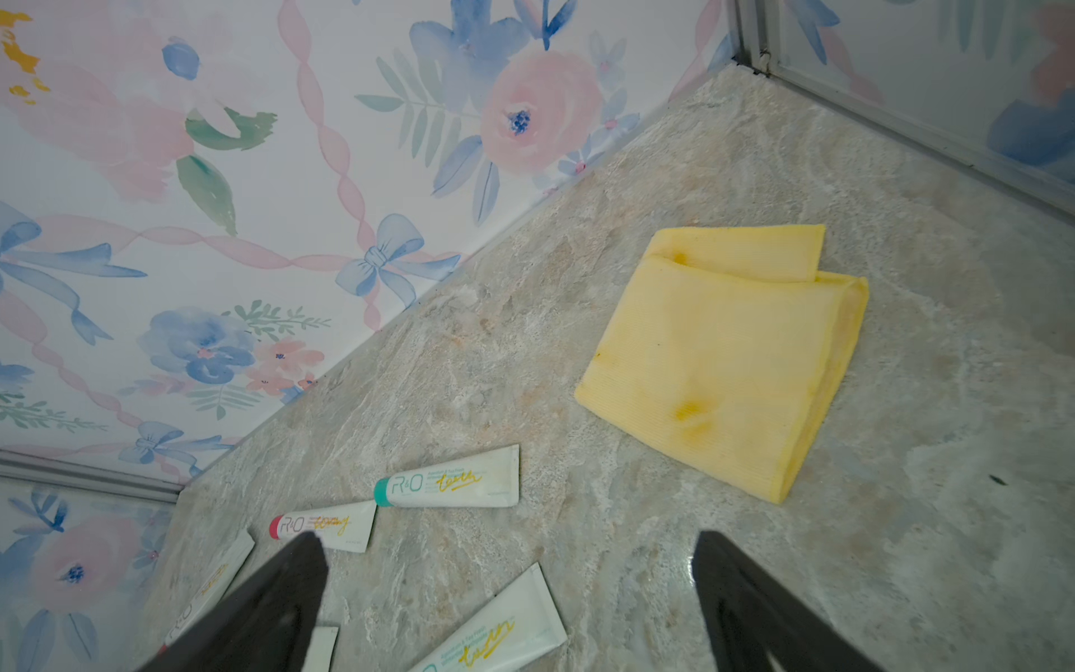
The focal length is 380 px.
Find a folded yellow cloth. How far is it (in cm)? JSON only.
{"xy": [728, 354], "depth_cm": 26.8}
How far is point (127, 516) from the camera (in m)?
0.707
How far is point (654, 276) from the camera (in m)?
0.327
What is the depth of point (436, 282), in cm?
56.8
